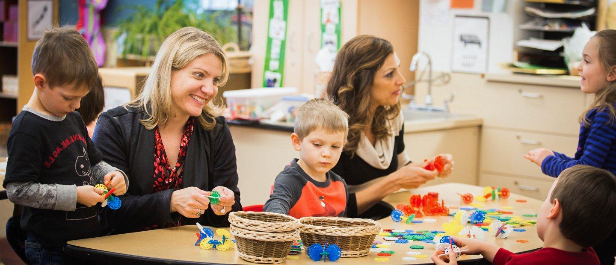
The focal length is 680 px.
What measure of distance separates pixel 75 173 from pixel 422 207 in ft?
4.27

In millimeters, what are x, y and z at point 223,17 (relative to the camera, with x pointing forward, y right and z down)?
(6742, -842, -1148)

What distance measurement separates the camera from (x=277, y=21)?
5715 millimetres

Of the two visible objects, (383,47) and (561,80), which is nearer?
(383,47)

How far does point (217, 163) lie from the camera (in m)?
2.32

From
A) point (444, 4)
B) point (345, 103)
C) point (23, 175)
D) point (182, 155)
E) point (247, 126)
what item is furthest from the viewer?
point (444, 4)

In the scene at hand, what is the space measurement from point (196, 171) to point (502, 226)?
1.01 metres

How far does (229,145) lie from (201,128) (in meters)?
0.12

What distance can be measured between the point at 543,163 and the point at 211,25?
437cm

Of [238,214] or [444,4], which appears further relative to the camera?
[444,4]

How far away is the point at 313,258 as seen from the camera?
1818 millimetres

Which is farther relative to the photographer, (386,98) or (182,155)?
(386,98)

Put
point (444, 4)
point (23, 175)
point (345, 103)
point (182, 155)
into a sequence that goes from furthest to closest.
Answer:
point (444, 4) → point (345, 103) → point (182, 155) → point (23, 175)

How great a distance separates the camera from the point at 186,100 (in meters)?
2.19

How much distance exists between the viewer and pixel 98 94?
9.08 ft

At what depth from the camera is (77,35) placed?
1940mm

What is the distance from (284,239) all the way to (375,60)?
1237 mm

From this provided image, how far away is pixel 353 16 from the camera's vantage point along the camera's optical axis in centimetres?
520

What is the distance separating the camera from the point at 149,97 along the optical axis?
221 centimetres

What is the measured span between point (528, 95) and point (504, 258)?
275cm

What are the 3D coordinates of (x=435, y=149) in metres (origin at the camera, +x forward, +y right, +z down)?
(4.24, 0.80, 0.11)

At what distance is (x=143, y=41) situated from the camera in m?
6.19

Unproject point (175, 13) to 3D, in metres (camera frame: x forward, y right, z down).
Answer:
(6.34, -1.24, -1.12)
